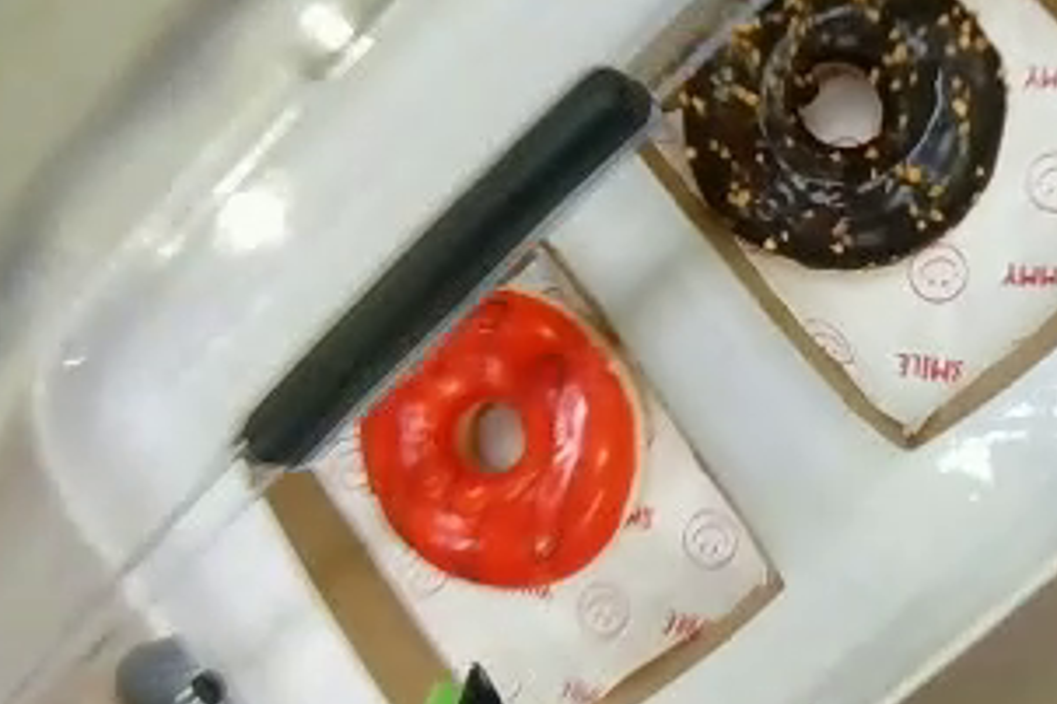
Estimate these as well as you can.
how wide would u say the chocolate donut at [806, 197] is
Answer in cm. Maybe 9.4 cm.
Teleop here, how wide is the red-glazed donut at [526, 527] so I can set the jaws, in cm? About 8.0 cm across.
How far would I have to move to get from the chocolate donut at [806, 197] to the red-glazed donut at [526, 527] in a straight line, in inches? It's about 4.9 in.
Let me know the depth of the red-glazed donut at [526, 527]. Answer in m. 0.351 m from the camera.
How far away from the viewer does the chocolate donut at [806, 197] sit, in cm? Depth: 36.4 cm.
